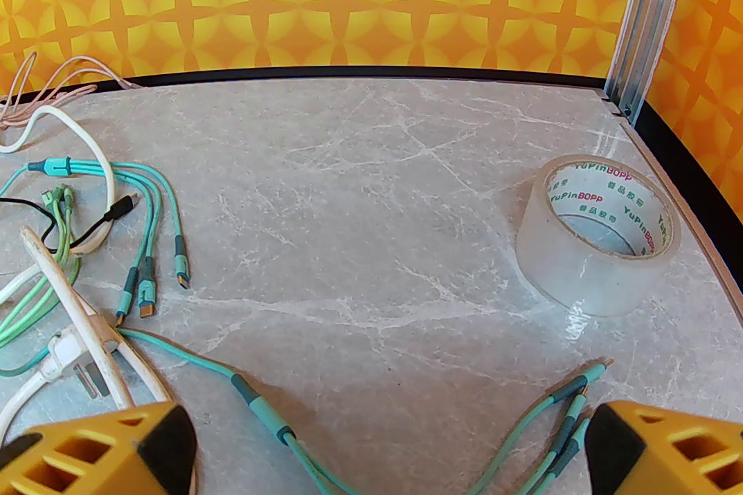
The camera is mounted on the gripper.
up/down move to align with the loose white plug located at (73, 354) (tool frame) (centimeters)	5.4 down
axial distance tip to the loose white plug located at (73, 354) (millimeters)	52
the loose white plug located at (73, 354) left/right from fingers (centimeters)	13.6 left
